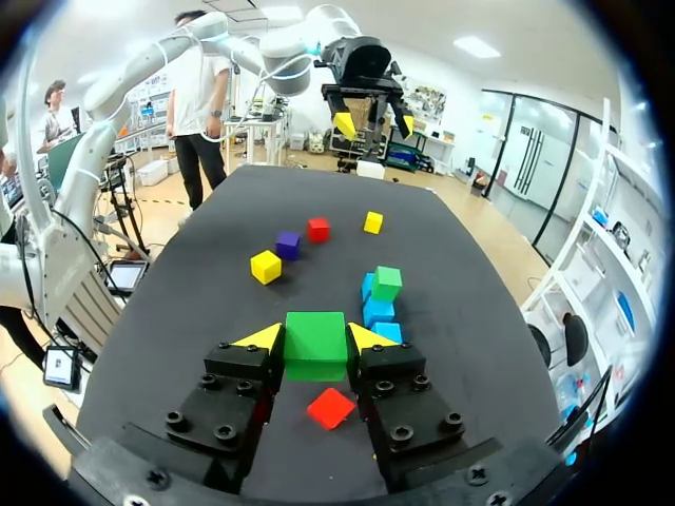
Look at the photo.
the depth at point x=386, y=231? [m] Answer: approximately 0.45 m
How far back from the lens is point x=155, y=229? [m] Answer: approximately 1.48 m
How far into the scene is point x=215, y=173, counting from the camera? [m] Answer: approximately 1.24 m
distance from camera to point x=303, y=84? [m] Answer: approximately 0.41 m
